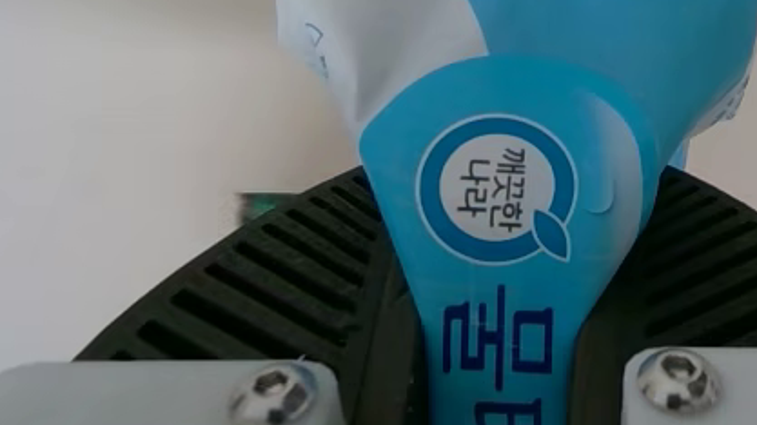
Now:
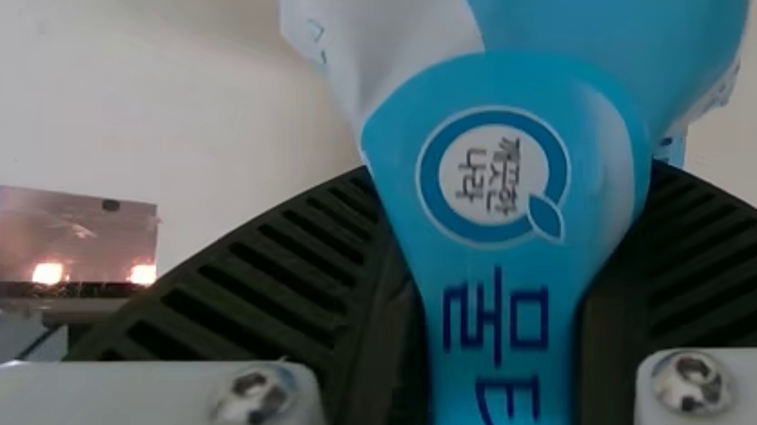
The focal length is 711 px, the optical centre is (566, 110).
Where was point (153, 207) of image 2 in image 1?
hidden
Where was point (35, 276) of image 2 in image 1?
hidden
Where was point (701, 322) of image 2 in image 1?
on the gripper
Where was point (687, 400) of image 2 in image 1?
on the gripper
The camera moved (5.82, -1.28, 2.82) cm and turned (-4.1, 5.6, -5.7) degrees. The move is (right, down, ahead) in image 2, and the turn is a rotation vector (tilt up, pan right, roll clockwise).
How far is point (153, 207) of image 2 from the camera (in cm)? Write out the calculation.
Match in image 1: hidden, so can't triangulate
Estimated depth ≈ 16.0 cm
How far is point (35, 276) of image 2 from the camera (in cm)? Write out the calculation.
Match in image 1: hidden, so can't triangulate
Estimated depth ≈ 15.7 cm
